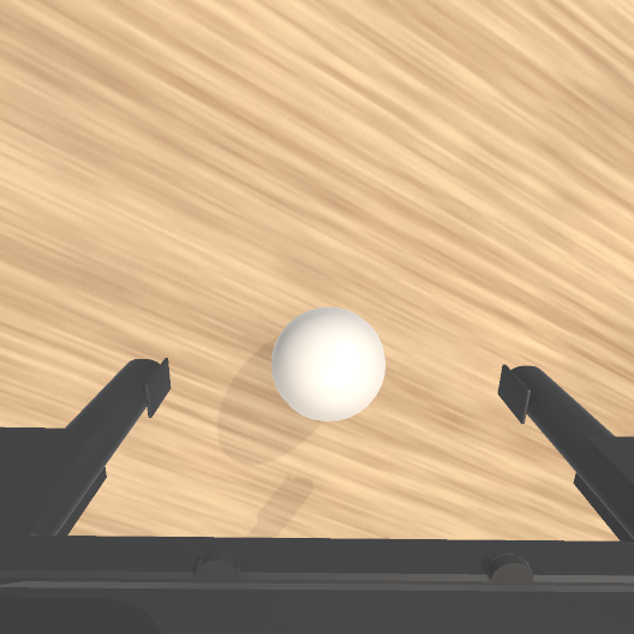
**Tell me the distance between the camera and the ball located at (328, 364). Give it in m.**
0.145 m.

**What depth would a depth sensor at the camera report for the surface at (418, 297) (m)?**
0.187 m.

**Of the surface at (449, 85) and the surface at (555, 528), which is a longer way from the camera?**
The surface at (555, 528).

**distance from camera to the surface at (576, 55) (m)?**
0.173 m.

**Guess how far the surface at (612, 279) is from the lens. Give it in m.**
0.198 m.

**Guess how far the surface at (105, 225) is from the lens. Give it in m.**
0.164 m.

**At what distance from the camera does the surface at (97, 283) appear (m)?**
0.169 m.

